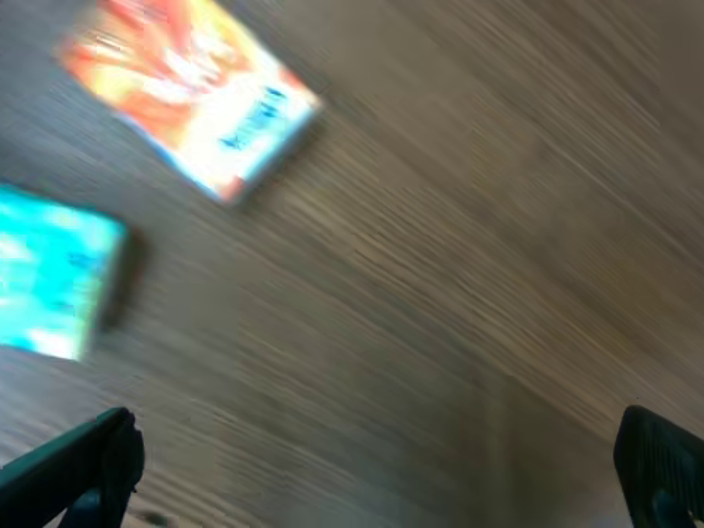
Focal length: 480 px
- From the tips of the fingers, how far forward along the approach axis is the blue box seen at [5, 279]? Report lengths in cm. Answer in JSON.
- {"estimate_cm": 6.4}
- Where is the orange box seen at [188, 96] relative to my fingertips, in my own frame? Report lengths in cm. Answer in JSON. Use signs: + is right and down and forward.
- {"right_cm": -6.5, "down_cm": -5.3, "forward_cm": 10.0}
- So is the blue box seen at [5, 279] left of the fingers, or right of them? Answer in JSON.
- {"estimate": "left"}
